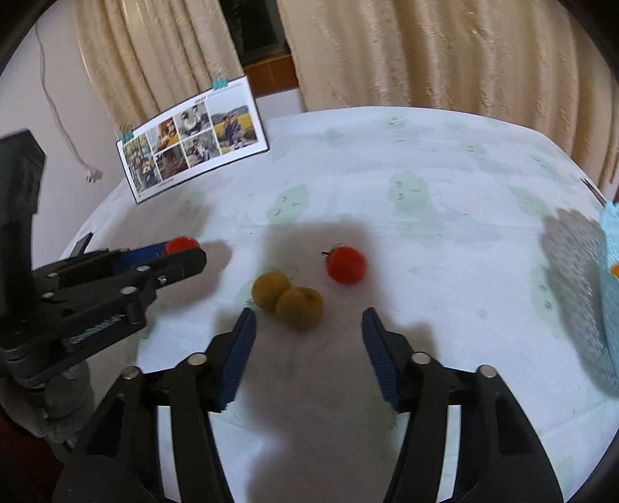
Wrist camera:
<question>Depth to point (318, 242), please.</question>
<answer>~19.7 cm</answer>
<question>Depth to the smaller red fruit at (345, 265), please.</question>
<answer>~15.3 cm</answer>
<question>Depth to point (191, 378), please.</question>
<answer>~6.4 cm</answer>
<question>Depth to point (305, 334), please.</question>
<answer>~14.4 cm</answer>
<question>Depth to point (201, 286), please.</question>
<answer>~19.4 cm</answer>
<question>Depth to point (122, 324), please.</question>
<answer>~7.4 cm</answer>
